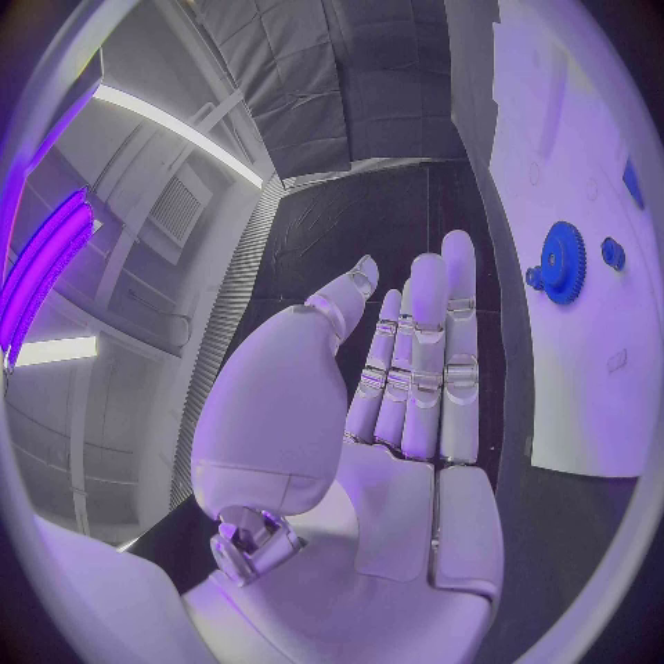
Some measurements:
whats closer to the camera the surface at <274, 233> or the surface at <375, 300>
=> the surface at <375, 300>
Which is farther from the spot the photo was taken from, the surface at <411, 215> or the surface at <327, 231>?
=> the surface at <327, 231>
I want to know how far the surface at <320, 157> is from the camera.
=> 110.6 cm
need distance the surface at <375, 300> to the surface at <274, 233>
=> 96.0 cm
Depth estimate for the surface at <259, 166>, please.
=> 202.1 cm
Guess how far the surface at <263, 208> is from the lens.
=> 157.3 cm
